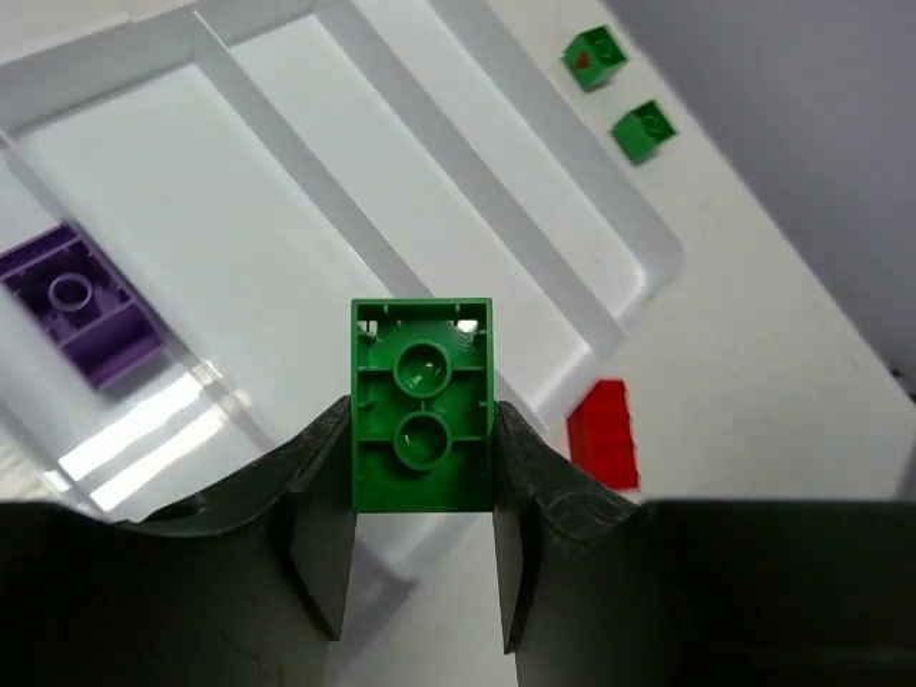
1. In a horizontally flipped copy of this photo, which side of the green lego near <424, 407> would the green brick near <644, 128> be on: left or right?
left
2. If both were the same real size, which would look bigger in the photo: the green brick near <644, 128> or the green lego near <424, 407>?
the green lego
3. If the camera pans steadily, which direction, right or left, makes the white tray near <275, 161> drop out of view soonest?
right
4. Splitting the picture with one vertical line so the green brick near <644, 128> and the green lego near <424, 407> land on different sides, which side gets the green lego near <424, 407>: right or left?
left
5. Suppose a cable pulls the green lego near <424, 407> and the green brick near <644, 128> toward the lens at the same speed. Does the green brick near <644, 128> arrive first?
no
